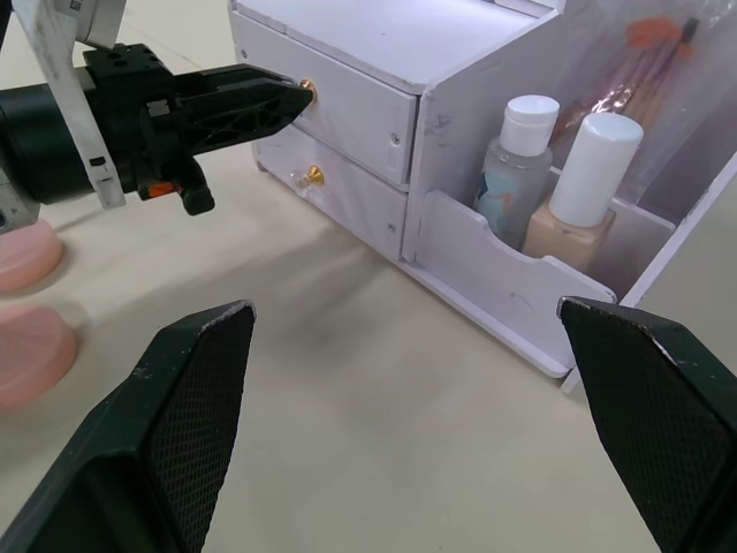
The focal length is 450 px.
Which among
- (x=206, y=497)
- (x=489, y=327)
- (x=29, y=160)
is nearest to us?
(x=206, y=497)

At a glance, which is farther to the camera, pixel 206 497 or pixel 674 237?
pixel 674 237

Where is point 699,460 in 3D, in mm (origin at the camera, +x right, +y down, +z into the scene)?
(45, 26, 62)

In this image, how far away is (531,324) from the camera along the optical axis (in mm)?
235

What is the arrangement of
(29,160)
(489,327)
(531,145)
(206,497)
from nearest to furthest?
(206,497) → (29,160) → (531,145) → (489,327)

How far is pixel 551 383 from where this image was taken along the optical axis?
0.24 meters

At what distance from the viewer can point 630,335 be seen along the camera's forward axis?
76 mm

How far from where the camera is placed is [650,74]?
25.1 centimetres

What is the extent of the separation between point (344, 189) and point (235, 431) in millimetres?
216

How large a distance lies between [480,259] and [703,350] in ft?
0.56

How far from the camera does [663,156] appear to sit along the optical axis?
230mm

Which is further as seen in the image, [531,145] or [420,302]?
[420,302]

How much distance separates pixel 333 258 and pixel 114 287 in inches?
5.32

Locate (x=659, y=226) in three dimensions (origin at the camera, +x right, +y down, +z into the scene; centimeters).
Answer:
(13.9, -2.1, 21.6)

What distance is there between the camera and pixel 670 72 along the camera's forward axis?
9.81 inches

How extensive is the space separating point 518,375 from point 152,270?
229 mm

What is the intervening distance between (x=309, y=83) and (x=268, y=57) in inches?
1.60

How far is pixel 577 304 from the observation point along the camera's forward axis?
0.305 ft

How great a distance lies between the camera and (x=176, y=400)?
6.3 centimetres

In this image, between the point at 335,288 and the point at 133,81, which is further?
the point at 335,288

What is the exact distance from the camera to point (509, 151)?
218 millimetres

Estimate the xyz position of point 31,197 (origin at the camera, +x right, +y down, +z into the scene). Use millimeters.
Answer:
(-143, -31, 190)

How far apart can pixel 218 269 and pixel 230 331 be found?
0.707 ft
